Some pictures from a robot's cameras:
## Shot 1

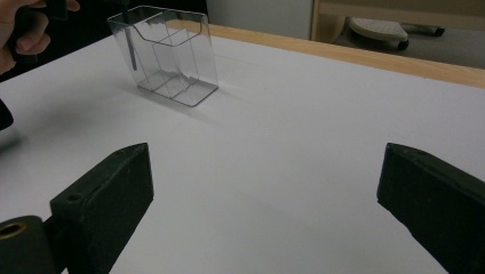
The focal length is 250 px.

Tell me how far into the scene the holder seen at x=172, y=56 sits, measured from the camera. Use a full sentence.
Along the camera's viewing axis, the holder seen at x=172, y=56 is 28.4 cm out.
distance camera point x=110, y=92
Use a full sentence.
Looking through the camera, point x=110, y=92 is about 38.2 cm away.
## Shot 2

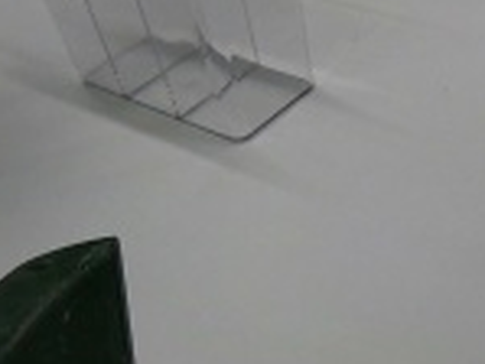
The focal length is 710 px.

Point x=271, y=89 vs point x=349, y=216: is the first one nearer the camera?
No
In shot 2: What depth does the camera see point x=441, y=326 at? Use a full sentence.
Measured from the camera, point x=441, y=326 is 23.3 cm away.
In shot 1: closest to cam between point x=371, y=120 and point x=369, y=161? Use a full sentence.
Of point x=371, y=120 and point x=369, y=161, the lower depth value goes to point x=369, y=161.
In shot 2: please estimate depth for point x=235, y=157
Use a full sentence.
The depth of point x=235, y=157 is 33.5 cm.
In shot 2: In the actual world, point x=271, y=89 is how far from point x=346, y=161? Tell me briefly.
Straight-line distance, point x=271, y=89 to point x=346, y=161: 5.7 cm.
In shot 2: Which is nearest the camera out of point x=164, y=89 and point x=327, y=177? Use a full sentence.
When point x=164, y=89 and point x=327, y=177 are compared by distance to the camera, the closer is point x=327, y=177.
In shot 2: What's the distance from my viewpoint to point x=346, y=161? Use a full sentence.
The camera sees point x=346, y=161 at a depth of 31.4 cm.
